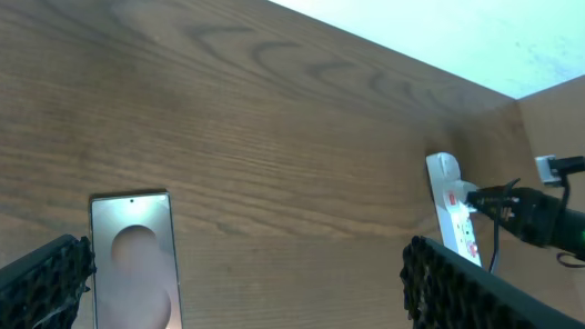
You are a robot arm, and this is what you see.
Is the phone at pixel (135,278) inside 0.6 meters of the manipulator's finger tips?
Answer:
Yep.
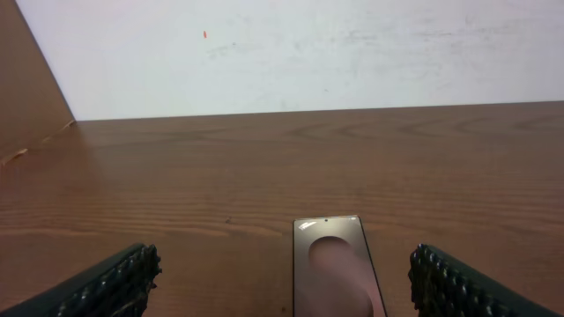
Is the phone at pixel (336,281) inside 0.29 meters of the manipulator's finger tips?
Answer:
Yep.
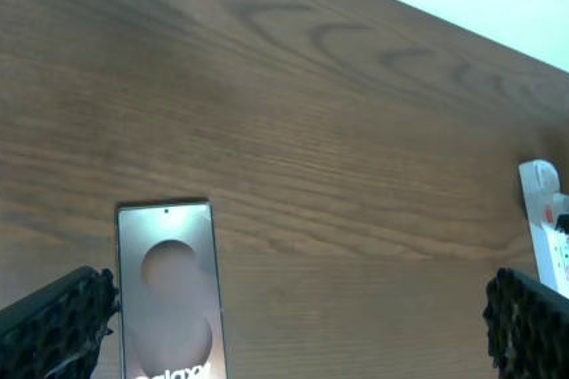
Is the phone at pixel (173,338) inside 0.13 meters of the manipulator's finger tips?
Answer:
Nope.
